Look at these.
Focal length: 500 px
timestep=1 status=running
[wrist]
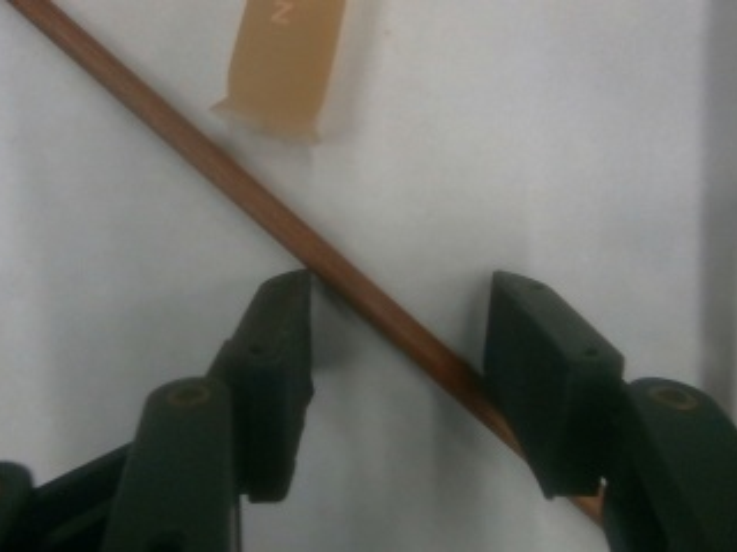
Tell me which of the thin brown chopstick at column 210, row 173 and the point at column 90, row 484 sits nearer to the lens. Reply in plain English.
the point at column 90, row 484

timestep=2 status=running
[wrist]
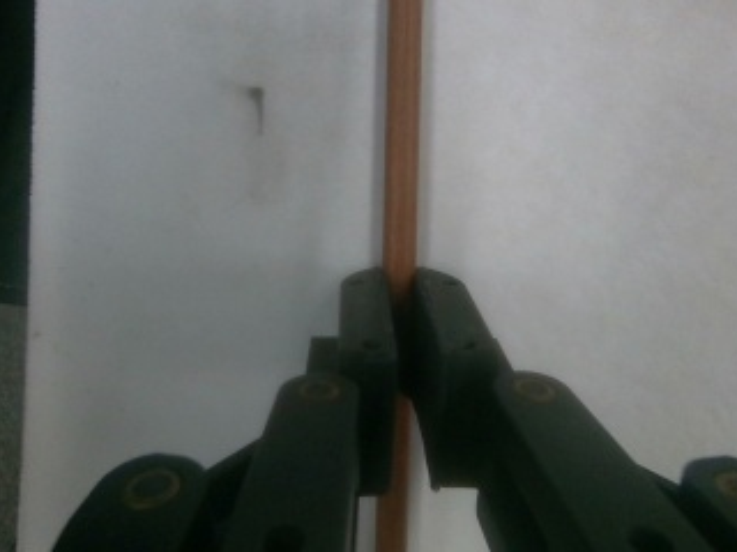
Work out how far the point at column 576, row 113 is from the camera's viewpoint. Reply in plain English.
Maybe 10.1 centimetres.

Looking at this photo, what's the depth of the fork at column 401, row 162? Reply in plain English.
I'd say 10.2 centimetres.

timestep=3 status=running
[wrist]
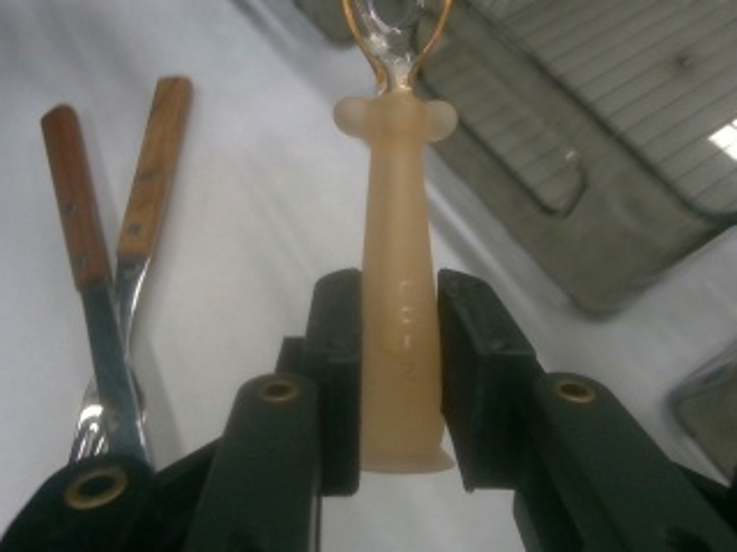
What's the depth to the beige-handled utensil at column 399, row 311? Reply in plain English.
Roughly 8.1 centimetres.

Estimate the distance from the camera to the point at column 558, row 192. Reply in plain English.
Roughly 16.3 centimetres.

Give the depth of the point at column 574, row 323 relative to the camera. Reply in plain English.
Close to 19.1 centimetres.

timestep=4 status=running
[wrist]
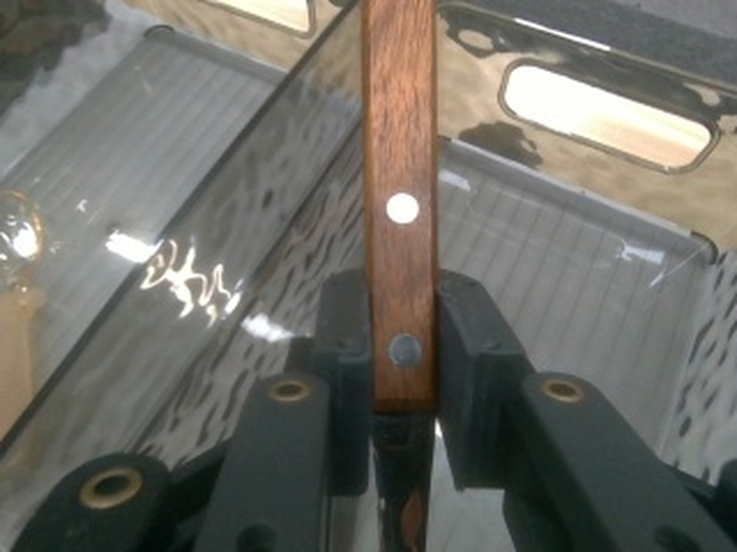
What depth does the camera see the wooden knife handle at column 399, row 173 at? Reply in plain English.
The wooden knife handle at column 399, row 173 sits about 8.7 centimetres away.

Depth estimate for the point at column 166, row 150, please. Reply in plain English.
It's 26.1 centimetres away.

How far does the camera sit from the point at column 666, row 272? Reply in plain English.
About 22.9 centimetres from the camera.

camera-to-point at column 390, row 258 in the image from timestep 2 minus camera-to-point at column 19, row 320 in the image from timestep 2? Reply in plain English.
About -64.6 centimetres.

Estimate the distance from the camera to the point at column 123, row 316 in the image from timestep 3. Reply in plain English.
I'd say 18.7 centimetres.

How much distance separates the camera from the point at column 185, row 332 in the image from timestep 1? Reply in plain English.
Somewhere near 10.9 centimetres.

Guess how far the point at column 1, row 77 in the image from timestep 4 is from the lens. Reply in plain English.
Somewhere near 24.9 centimetres.

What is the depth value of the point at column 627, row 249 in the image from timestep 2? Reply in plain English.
Depth: 10.8 centimetres.

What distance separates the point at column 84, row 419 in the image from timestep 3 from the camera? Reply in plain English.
17.6 centimetres.

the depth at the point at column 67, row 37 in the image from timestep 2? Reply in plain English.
Somewhere near 9.7 centimetres.

